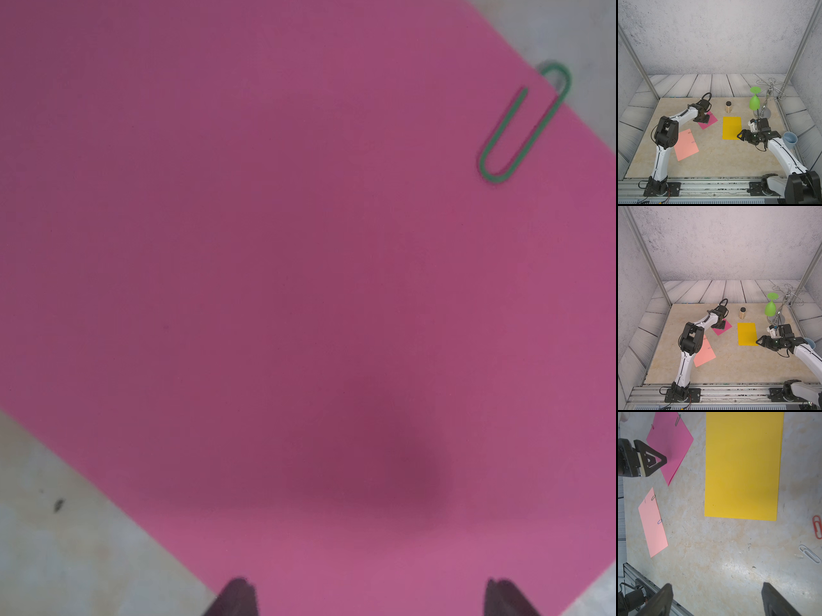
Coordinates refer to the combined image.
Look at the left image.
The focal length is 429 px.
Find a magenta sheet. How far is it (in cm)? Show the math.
Pixel: (261, 245)
Opposite edges: (105, 492), (496, 34)
Apparent span = sqrt((496 - 105)^2 + (492 - 34)^2) = 602 px
True span ≈ 14.3 cm
Distance = focal length * true span / apparent span = 429 * 14.3 / 602 = 10.2 cm
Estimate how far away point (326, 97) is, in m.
0.099
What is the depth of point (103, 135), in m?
0.103
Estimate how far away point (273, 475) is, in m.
0.112
